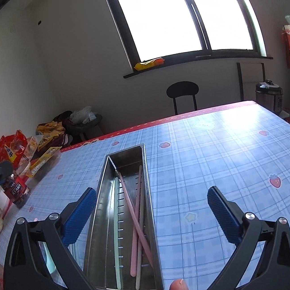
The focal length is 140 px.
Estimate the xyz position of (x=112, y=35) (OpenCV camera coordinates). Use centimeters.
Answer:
(-29.2, -95.1, 89.3)

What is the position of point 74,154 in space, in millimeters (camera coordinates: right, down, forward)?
(-285, 37, 501)

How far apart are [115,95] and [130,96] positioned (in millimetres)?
133

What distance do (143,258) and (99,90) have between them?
1263mm

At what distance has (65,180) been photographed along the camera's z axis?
0.36 m

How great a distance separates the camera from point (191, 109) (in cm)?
114.3

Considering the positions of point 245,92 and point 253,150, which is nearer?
point 253,150

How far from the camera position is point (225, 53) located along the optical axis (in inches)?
35.83

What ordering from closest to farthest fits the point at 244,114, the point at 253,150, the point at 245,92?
the point at 253,150 < the point at 244,114 < the point at 245,92

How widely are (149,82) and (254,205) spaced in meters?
1.14

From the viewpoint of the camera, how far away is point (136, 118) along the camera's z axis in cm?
124.8

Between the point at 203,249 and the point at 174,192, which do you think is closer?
the point at 203,249

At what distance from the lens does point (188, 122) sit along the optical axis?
42.2 cm

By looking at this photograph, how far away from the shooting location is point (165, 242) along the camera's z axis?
151 millimetres

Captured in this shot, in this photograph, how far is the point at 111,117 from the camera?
1257mm

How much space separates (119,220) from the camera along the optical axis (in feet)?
0.67

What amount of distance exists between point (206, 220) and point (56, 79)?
157.1 centimetres
